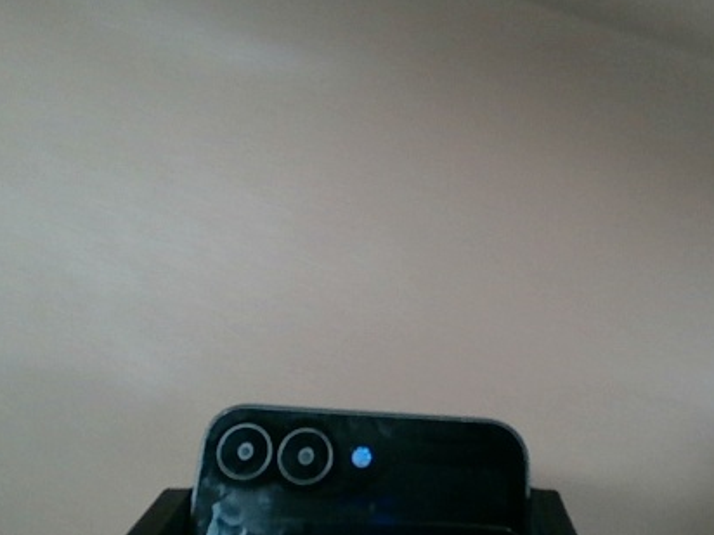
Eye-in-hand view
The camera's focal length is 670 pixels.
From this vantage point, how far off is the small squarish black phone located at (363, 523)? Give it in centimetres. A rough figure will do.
13 cm
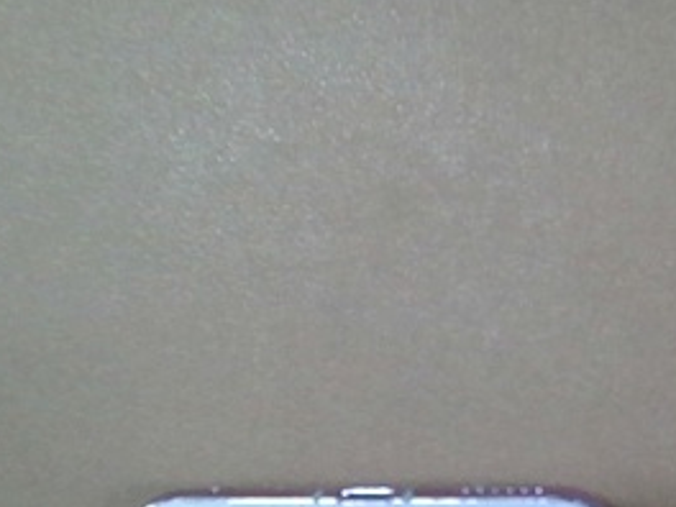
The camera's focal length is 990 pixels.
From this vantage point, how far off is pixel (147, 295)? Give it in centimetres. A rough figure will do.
17 cm
